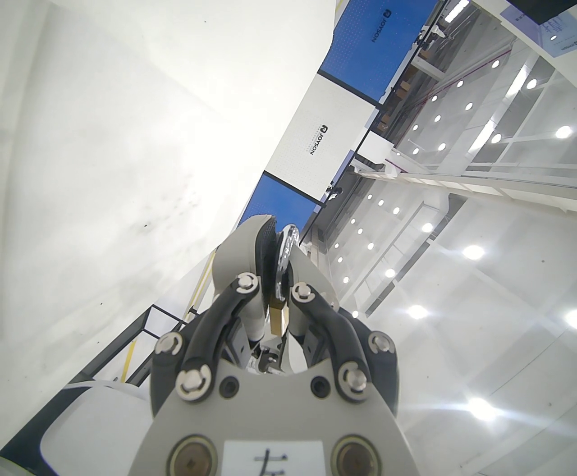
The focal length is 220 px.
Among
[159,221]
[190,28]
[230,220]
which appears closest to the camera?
[190,28]

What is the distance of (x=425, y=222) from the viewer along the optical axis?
307.93 inches

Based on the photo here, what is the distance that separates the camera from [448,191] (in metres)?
7.640

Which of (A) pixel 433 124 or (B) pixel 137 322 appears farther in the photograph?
(A) pixel 433 124

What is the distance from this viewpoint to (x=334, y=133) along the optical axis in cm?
284.1

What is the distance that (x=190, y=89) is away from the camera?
0.163 m

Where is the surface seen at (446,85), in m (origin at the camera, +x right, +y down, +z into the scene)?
(6.762, -6.220, 8.230)

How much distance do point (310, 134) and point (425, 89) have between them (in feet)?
33.398

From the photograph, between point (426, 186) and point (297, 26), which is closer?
point (297, 26)

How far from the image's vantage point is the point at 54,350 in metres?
0.186

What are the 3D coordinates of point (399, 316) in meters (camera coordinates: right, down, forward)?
(4.082, 2.707, 7.337)

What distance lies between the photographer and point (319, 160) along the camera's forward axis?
3005mm

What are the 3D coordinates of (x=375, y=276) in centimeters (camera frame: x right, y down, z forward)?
(369.5, 147.1, 837.5)

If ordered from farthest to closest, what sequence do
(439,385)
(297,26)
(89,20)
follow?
(439,385), (297,26), (89,20)

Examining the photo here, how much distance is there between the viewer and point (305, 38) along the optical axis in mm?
313

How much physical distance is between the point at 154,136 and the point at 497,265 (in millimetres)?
8195

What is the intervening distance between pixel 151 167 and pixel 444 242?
9063 millimetres

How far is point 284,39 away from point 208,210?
260 mm

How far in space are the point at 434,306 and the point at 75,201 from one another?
851.1 centimetres

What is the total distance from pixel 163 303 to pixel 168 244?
9.583ft

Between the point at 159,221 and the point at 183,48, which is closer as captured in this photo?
the point at 183,48

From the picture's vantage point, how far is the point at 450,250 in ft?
23.038

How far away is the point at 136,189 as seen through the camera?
0.170 meters
